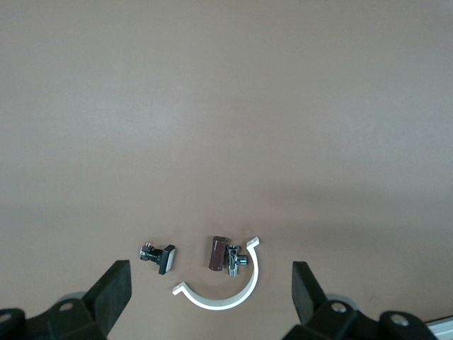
- side offset the small bolt seen at column 398, row 319: Right by 3 in
